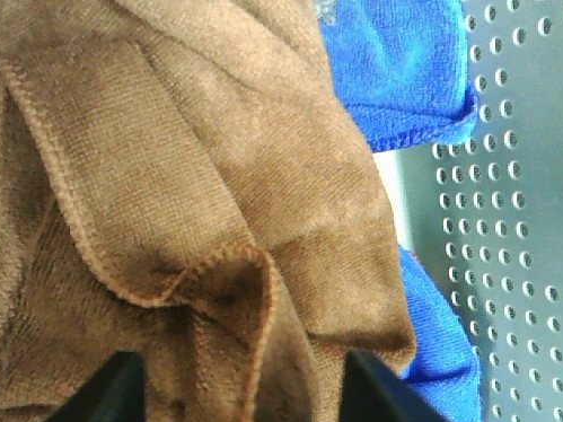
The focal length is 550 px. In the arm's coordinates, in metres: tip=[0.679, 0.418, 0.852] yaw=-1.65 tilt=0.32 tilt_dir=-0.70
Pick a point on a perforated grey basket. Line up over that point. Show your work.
Perforated grey basket: pixel (527, 249)
Where the gripper would land: (242, 392)
Offset right in the image: about 0.106 m
Offset up in the image: about 0.025 m
Image right, in the arm's axes = (cos(yaw), sin(yaw)) = (cos(-1.65), sin(-1.65)) = (-0.079, -0.997)
Image up, in the arm's axes = (-sin(yaw), cos(yaw)) = (0.997, -0.079)
Move = offset right * image right + offset up * image up = 0.106 * (-0.079, -0.997) + 0.025 * (0.997, -0.079) = (0.017, -0.108) m
Goal = tip + move = (0.679, 0.418) + (0.017, -0.108) = (0.696, 0.310) m
Distance to move = sqrt(0.017^2 + (-0.108)^2) = 0.109 m
Already lined up (within 0.02 m)? 0.109 >= 0.02, so no
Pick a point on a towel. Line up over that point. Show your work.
Towel: pixel (167, 192)
Where the gripper would land: (242, 392)
Offset right in the image: about -0.014 m
Offset up in the image: about 0.043 m
Image right, in the arm's axes = (cos(yaw), sin(yaw)) = (cos(-1.65), sin(-1.65)) = (-0.079, -0.997)
Image up, in the arm's axes = (-sin(yaw), cos(yaw)) = (0.997, -0.079)
Move = offset right * image right + offset up * image up = -0.014 * (-0.079, -0.997) + 0.043 * (0.997, -0.079) = (0.044, 0.011) m
Goal = tip + move = (0.679, 0.418) + (0.044, 0.011) = (0.723, 0.429) m
Distance to move = sqrt(0.044^2 + 0.011^2) = 0.045 m
Already lined up (within 0.02 m)? 0.045 >= 0.02, so no
